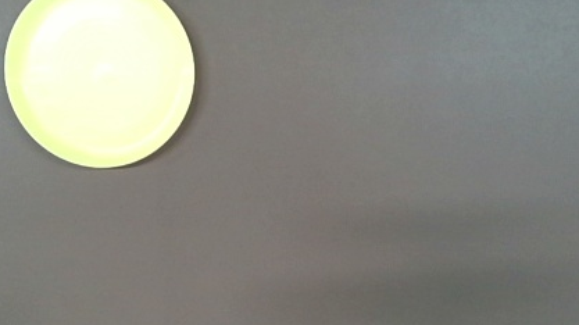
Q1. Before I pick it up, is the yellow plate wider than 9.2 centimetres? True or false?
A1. True

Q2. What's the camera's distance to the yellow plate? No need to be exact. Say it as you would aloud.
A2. Fifty-three centimetres

